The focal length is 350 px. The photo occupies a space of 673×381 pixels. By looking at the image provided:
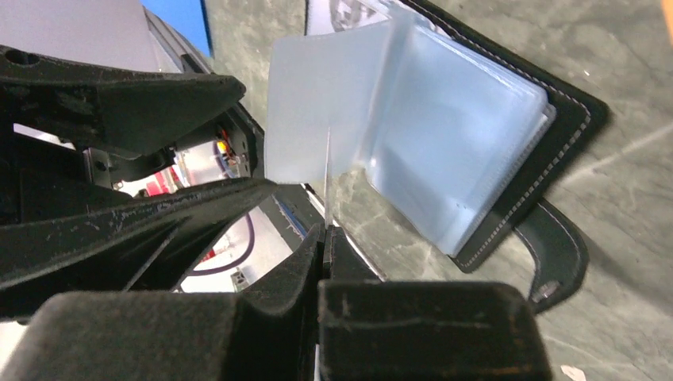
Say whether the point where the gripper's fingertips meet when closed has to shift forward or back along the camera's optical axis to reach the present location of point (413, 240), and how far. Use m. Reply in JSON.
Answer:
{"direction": "forward", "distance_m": 0.060}

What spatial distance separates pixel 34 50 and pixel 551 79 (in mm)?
689

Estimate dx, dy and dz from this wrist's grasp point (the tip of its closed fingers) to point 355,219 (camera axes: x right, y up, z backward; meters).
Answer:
(0.016, -0.004, -0.110)

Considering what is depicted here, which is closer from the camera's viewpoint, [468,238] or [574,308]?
[574,308]

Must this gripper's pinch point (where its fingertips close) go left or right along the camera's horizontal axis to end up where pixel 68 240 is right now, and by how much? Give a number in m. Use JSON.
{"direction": "left", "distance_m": 0.080}

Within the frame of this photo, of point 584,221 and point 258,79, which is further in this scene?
point 258,79

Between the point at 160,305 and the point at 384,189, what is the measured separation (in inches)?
6.60

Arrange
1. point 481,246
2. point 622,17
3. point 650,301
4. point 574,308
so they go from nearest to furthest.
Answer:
point 622,17 → point 650,301 → point 574,308 → point 481,246

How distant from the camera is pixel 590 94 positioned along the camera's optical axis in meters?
0.10

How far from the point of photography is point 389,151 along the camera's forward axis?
0.18m

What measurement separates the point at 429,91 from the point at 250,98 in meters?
0.24

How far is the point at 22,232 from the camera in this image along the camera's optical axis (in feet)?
0.34

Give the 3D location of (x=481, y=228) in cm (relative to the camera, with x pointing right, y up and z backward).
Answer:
(6.2, -1.8, -15.5)

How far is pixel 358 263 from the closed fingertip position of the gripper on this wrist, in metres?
0.05

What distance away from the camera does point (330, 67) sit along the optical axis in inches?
6.10

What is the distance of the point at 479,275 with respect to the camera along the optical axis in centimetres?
17.5

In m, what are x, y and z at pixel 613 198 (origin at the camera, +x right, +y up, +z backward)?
(0.089, -0.003, -0.111)

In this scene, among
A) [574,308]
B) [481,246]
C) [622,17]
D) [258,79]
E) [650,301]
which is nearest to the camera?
[622,17]

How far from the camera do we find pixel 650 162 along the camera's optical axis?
0.328 feet

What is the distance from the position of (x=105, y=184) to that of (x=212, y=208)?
0.273 feet

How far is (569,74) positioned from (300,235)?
11.14 inches

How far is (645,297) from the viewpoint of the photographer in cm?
11.5

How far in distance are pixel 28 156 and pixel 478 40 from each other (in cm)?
19.0

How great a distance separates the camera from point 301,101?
0.16m

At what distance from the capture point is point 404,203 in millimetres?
186

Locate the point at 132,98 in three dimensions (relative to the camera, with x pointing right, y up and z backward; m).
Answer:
(-0.089, 0.038, -0.145)
